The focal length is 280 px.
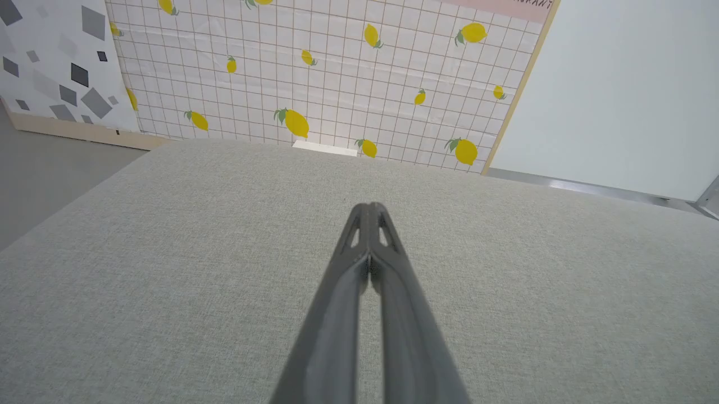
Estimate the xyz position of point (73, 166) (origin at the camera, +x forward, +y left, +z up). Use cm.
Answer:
(88.2, 93.6, 8.5)

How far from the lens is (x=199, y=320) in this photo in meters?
0.187

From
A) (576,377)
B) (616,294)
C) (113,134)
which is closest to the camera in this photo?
(576,377)

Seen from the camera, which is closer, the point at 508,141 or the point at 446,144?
the point at 446,144

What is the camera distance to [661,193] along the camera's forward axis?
1.166m

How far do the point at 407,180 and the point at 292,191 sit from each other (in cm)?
16.1

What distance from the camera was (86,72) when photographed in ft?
2.781

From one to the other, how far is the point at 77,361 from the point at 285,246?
0.493ft

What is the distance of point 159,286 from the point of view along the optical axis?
8.05 inches

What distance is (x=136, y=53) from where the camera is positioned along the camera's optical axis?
2.673 feet

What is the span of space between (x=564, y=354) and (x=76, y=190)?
1166 millimetres

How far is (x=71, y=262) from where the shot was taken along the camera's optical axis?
0.705 ft

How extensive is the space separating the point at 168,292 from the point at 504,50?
0.910m

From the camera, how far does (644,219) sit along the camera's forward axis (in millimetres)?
411

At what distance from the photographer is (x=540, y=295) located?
0.247 metres

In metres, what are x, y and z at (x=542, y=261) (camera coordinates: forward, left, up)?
(0.285, -0.195, -0.073)

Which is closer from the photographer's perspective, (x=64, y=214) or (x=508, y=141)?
(x=64, y=214)

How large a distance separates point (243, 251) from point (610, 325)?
1.072 ft

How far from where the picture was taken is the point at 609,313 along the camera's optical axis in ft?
0.790

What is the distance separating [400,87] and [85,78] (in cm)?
101.1

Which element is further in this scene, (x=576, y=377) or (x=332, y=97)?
(x=332, y=97)

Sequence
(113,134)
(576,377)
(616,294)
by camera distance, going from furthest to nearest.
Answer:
(113,134)
(616,294)
(576,377)

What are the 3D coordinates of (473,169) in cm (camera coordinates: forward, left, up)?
(94.4, -39.8, 7.7)
